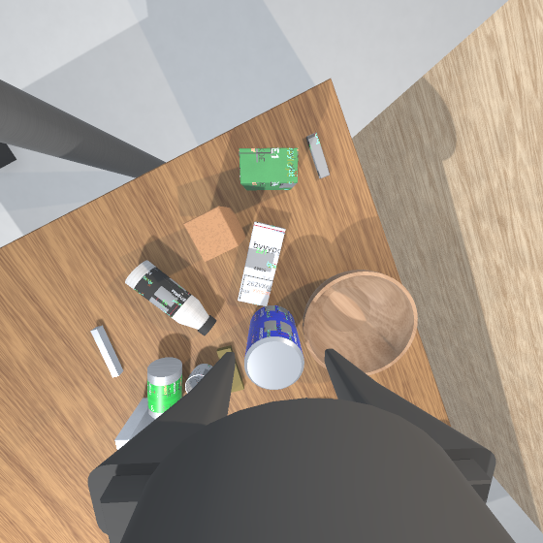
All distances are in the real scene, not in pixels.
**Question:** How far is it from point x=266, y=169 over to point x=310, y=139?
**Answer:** 0.114 metres

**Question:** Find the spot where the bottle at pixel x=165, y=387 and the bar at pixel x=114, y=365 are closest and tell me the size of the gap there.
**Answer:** 0.056 metres

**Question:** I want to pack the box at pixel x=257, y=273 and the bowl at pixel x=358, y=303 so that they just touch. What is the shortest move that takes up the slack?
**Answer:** 0.057 metres

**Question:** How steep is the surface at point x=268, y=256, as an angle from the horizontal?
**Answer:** 0°

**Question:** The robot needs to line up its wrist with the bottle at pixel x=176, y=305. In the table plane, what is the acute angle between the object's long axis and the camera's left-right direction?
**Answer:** 42°

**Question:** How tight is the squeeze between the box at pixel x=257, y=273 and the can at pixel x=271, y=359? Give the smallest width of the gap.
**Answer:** 0.005 metres

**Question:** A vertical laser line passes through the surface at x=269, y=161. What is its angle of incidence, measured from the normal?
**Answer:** 0°

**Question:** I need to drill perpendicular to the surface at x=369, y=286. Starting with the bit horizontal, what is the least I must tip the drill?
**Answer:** 47°

